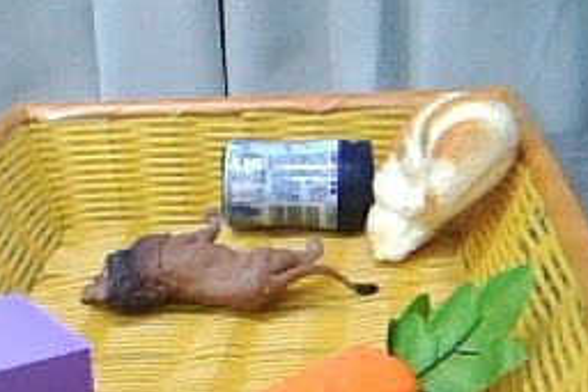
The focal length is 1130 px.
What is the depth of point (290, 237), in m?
0.618
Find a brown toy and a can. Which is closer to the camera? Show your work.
Brown toy: pixel (161, 269), depth ≈ 52.9 cm
Can: pixel (279, 182), depth ≈ 60.0 cm
Compare the depths: 52.9 < 60.0
Answer: brown toy
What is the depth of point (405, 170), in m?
0.532
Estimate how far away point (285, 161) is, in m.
0.602
